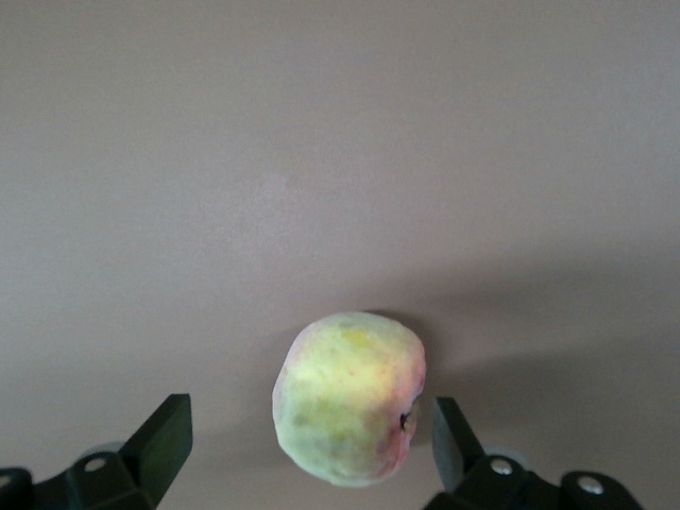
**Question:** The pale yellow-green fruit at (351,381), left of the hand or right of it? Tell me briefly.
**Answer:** Measured against the claw, the pale yellow-green fruit at (351,381) lies right.

